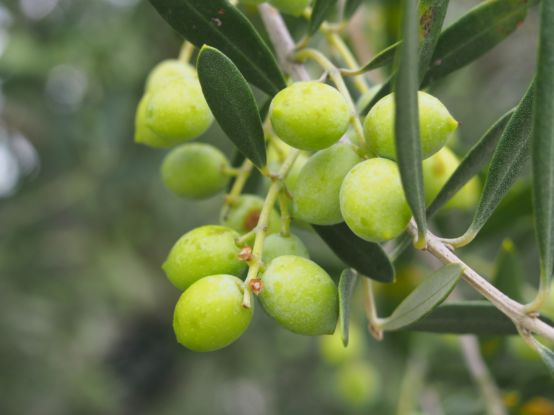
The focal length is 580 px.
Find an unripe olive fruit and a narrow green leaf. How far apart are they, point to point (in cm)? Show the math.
Unripe olive fruit: at (428, 126), depth ~ 14.1 cm
Narrow green leaf: at (506, 161), depth ~ 15.6 cm
Gap in the image plane ~ 2.6 cm
Depth gap = 15.6 - 14.1 = 1.5 cm
Distance = sqrt(gap in the image plane**2 + depth gap**2) = sqrt(2.6**2 + 1.5**2) = 3.0 cm
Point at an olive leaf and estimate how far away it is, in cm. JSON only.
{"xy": [232, 103], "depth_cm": 15.3}
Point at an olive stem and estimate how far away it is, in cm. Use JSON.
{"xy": [265, 221], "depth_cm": 15.3}
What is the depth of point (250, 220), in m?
0.186
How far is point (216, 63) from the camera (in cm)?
14.6
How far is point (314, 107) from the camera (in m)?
0.141
